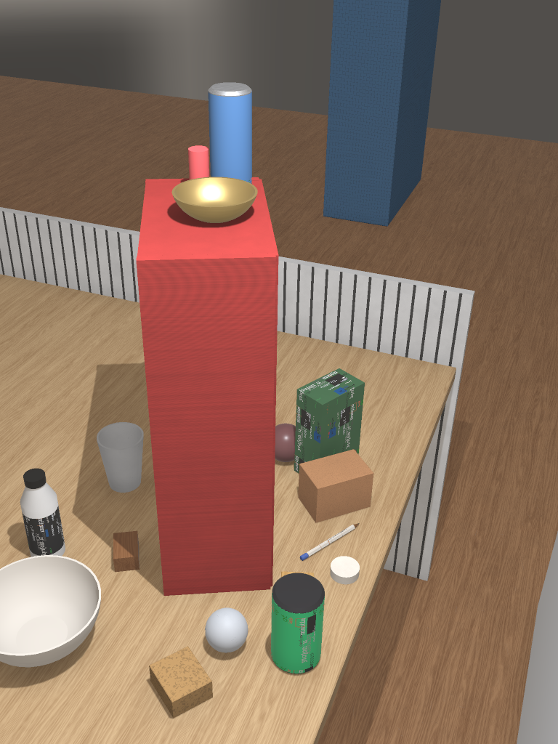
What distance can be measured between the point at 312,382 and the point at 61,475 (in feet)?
1.49

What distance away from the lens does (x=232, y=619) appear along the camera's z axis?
1.08 meters

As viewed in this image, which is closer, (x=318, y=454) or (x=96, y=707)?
(x=96, y=707)

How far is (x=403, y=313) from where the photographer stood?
5.541ft

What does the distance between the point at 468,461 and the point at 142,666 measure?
155.1 cm

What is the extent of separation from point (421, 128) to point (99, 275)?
2.72m

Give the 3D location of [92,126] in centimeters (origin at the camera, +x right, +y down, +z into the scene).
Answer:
(-117.1, -154.5, 521.0)

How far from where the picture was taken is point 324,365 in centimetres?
170.5

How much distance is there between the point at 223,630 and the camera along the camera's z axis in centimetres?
106.7

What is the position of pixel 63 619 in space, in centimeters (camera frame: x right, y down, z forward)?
(-29.5, 33.9, 113.5)

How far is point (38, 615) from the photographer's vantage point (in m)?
1.14

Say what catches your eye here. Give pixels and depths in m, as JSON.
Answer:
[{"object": "can", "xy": [230, 131], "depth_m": 1.007}, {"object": "bowl", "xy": [46, 609], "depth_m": 1.147}]

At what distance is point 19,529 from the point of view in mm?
1288

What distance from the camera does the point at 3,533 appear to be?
127.9cm

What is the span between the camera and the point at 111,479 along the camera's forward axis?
135.2 centimetres

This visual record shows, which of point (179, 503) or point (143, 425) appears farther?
point (143, 425)

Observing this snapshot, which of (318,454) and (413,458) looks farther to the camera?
(413,458)

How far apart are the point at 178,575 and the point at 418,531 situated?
3.082 ft
